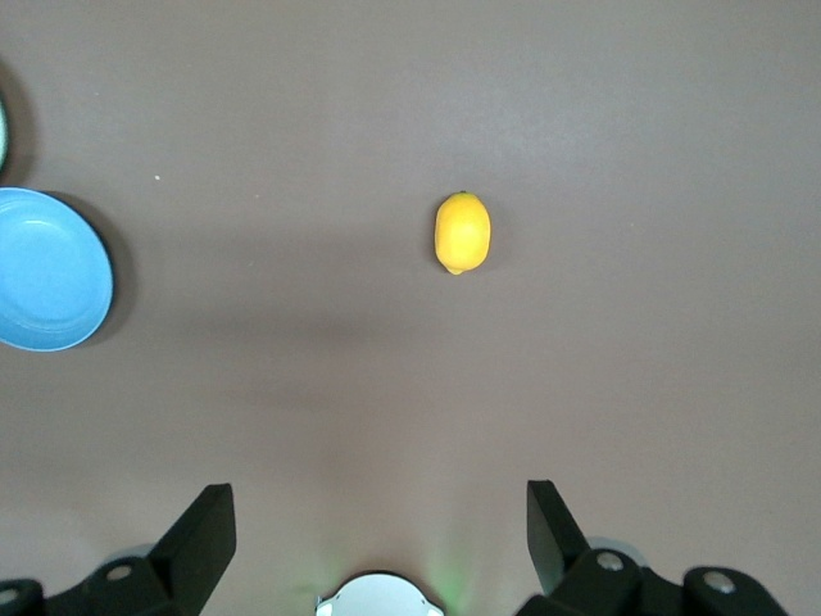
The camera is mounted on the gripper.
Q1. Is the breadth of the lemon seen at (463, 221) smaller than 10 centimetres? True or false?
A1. True

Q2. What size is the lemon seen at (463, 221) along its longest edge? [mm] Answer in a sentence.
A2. A ruler laid along the lemon seen at (463, 221) would read about 87 millimetres.

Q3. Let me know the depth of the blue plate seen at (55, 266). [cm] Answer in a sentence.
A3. The camera is separated from the blue plate seen at (55, 266) by 60.0 centimetres.

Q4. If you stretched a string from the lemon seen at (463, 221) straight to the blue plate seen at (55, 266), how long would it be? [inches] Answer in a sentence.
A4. The 3D distance between the lemon seen at (463, 221) and the blue plate seen at (55, 266) comes to 19.5 inches.

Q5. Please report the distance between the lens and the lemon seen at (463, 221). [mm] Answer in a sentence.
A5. Along the camera's viewing axis, the lemon seen at (463, 221) is 530 millimetres out.

